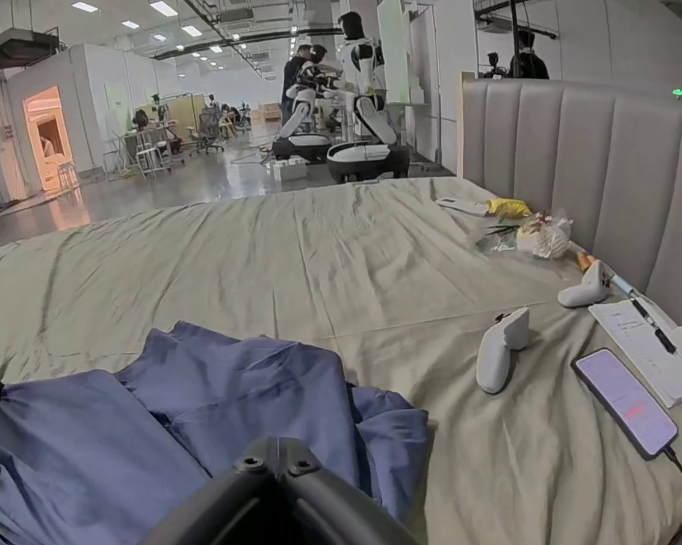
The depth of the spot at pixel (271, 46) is 641.2 cm.
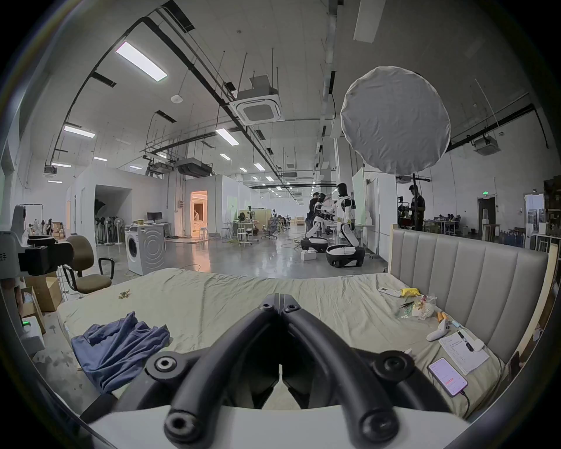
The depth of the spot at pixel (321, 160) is 779.2 cm.
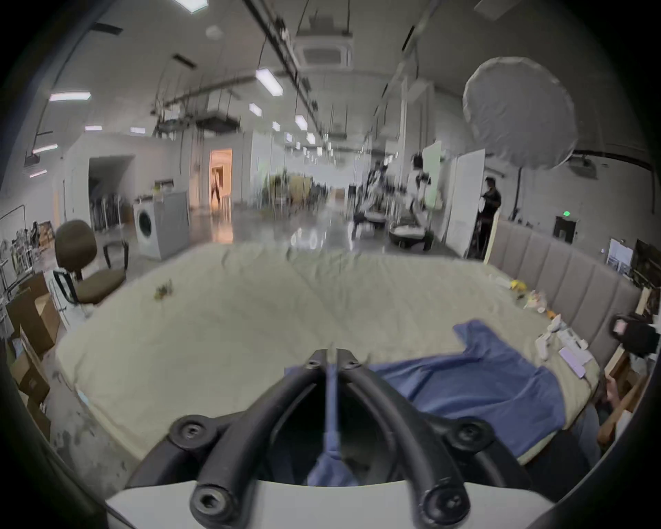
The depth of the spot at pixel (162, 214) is 170.4 cm.
